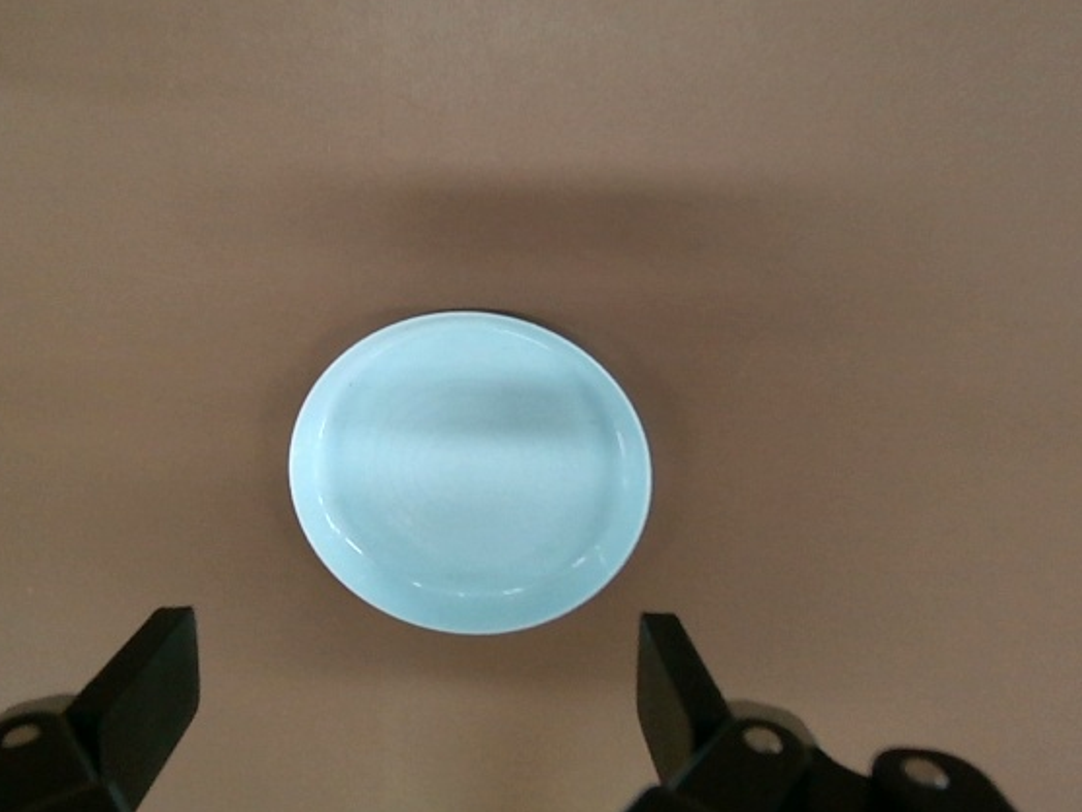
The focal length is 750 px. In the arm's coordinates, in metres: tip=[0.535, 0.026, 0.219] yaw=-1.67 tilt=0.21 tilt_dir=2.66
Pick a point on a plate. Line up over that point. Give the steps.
Plate: at (473, 463)
Spot straight below the gripper: (483, 340)
Gap right in the picture ≈ -0.006 m
Gap up in the picture ≈ -0.068 m
Picture right, in the arm's axes = (cos(yaw), sin(yaw)) = (cos(-1.67), sin(-1.67)) = (-0.099, -0.995)
Picture up, in the arm's axes = (-sin(yaw), cos(yaw)) = (0.995, -0.099)
Move = gap right * picture right + gap up * picture up = -0.006 * (-0.099, -0.995) + (-0.068) * (0.995, -0.099) = (-0.067, 0.013) m
New position = tip + move = (0.535, 0.026) + (-0.067, 0.013) = (0.468, 0.039) m
Length of the move = sqrt((-0.067)^2 + 0.013^2) = 0.068 m
Lined up already (within 0.02 m)? 0.068 >= 0.02, so no
